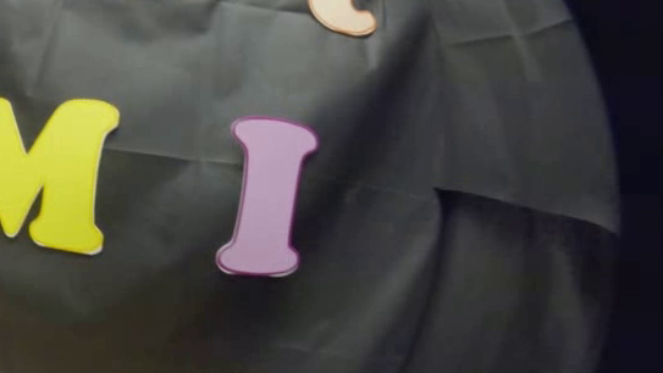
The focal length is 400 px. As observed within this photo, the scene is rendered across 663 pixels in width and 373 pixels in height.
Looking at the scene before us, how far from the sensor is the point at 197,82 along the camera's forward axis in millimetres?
670

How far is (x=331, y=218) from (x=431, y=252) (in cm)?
26.6

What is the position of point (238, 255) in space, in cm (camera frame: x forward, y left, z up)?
(68.1, 16.1, -13.6)

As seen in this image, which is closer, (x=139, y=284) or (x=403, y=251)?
(x=139, y=284)

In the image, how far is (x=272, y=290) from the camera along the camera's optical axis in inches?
28.10

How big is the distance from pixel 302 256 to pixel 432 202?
1.109 ft

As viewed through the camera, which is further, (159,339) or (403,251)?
(403,251)

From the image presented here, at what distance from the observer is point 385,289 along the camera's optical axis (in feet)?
2.684

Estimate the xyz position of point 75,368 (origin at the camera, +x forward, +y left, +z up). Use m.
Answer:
(0.586, 0.477, -0.406)

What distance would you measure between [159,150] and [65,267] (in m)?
0.299

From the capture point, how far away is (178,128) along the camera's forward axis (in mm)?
654

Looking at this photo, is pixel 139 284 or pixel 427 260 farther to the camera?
pixel 427 260

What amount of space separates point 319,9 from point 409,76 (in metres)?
0.241

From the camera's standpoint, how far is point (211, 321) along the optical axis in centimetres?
67.3

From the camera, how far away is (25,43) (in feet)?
1.888

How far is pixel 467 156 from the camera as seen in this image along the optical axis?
2.849 ft

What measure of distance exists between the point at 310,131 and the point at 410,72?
1.030 feet

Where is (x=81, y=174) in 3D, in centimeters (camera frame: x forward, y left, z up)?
(59.7, 42.3, 3.7)

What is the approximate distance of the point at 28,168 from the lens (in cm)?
56.8

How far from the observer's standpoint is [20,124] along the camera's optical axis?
569 millimetres

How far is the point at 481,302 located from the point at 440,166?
1.105 feet
